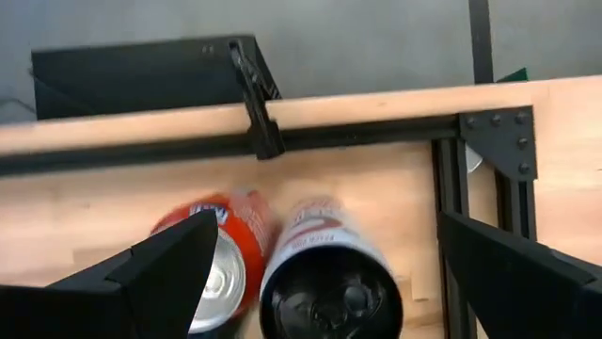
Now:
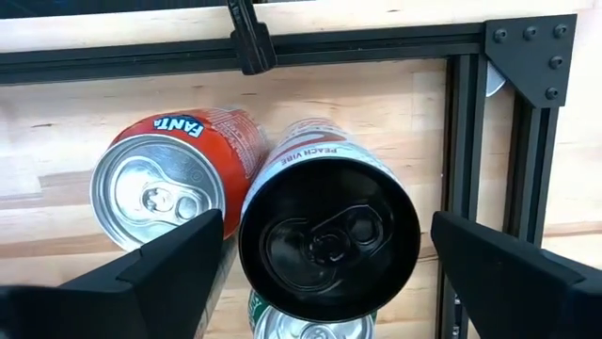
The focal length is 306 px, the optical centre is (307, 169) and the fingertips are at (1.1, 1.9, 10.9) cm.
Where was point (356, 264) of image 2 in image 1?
[352, 330]
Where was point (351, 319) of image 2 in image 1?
out of view
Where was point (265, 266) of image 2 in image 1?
[279, 334]
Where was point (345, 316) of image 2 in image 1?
out of view
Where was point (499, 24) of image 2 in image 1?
[470, 115]
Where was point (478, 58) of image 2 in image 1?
[456, 141]
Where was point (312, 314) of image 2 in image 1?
out of view
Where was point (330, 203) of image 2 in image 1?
[330, 281]
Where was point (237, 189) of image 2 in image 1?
[255, 268]
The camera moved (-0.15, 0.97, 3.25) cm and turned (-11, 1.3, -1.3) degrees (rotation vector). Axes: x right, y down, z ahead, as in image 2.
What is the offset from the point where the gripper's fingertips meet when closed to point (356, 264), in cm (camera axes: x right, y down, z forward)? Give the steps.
Match in image 1: (352, 330)
Lens distortion: small
Without the rotation = (352, 330) rotated by (11, -1.3, 1.3) degrees = (339, 262)
Shift in x = 339 − 356 = -17 px
Pixels from centre = 339 − 307 = 32 px
Depth = (focal length × move right − pixels from centre × move ahead) ÷ shift = (306 × (-0.15) − 32 × 3.25) ÷ (-17) = (-45.9 − 104) ÷ (-17) = -149.9 ÷ (-17) = 8.8 cm
Right of the camera = (x − centre x) × depth ÷ focal length = (356 − 307) × 8.8 ÷ 306 = 1.4 cm
Down from the camera = (y − centre y) × depth ÷ focal length = (264 − 169) × 8.8 ÷ 306 = 2.7 cm
Offset = (right, down, depth) − fingertips = (1.4, 2.7, 8.8) − (1.1, 1.9, 10.9) = (0.3, 0.8, -2.1) cm
If I closed now, would that point be between the fingertips? yes
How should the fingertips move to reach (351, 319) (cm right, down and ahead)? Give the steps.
Match in image 1: out of view, so can't triangulate
Estimated depth ≈ 9.5 cm
Right of the camera = (x − centre x) × depth ÷ focal length = (351 − 307) × 9.5 ÷ 306 = 1.4 cm
Down from the camera = (y − centre y) × depth ÷ focal length = (319 − 169) × 9.5 ÷ 306 = 4.7 cm
Offset = (right, down, depth) − fingertips = (1.4, 4.7, 9.5) − (1.1, 1.9, 10.9) = (0.3, 2.8, -1.4) cm
If I closed now, would that point be between the fingertips? no
